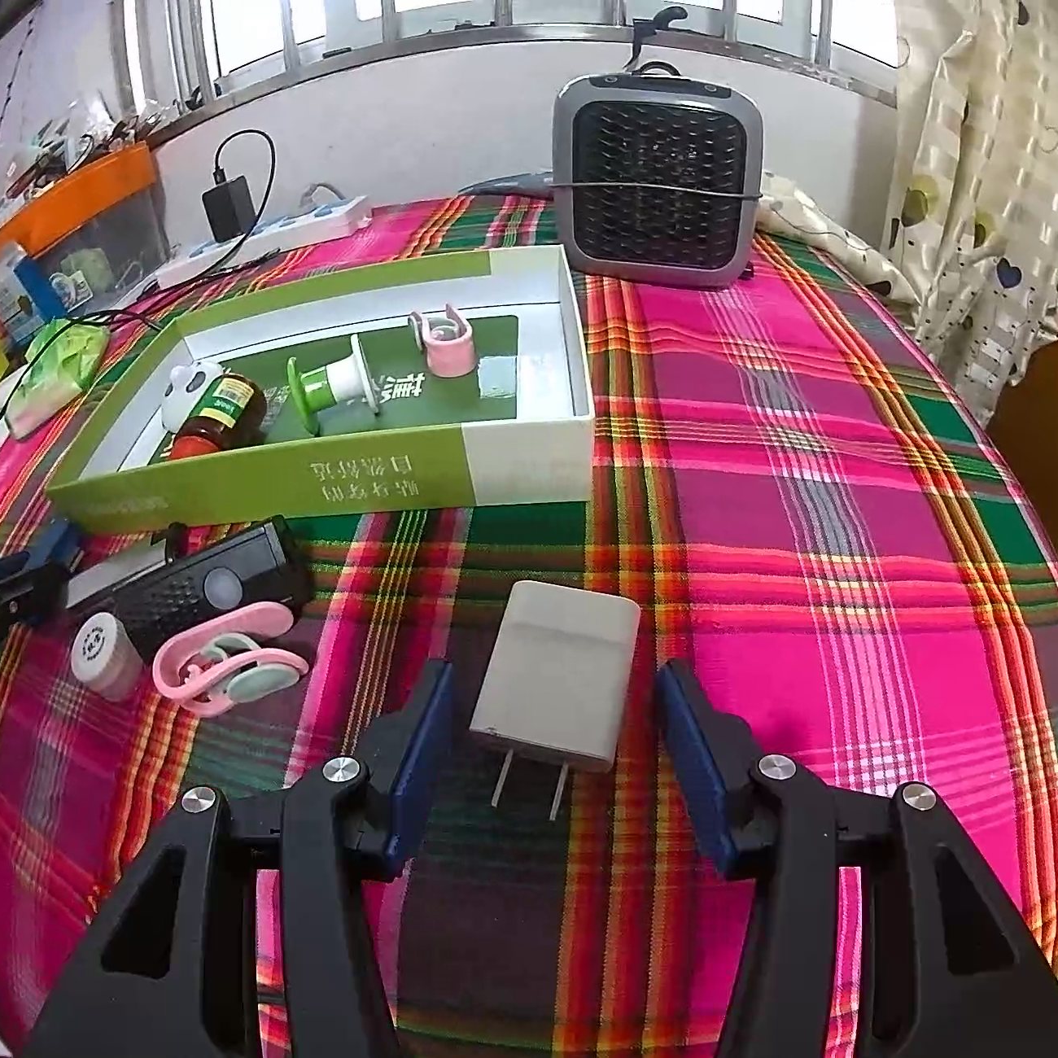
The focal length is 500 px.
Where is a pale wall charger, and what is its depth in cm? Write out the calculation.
Position in the image: (554, 688)
Opposite edges: (481, 687), (622, 714)
Apparent size = sqrt((622 - 481)**2 + (714 - 687)**2) = 144 px
Real size ~ 3.1 cm
Distance = focal length * real size / apparent size = 500 * 3.1 / 144 = 10.8 cm
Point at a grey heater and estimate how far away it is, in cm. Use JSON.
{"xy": [653, 159], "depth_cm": 20.2}
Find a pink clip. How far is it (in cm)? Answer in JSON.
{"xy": [445, 339], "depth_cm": 20.6}
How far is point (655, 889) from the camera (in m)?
0.09
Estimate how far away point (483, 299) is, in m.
0.24
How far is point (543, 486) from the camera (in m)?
0.16
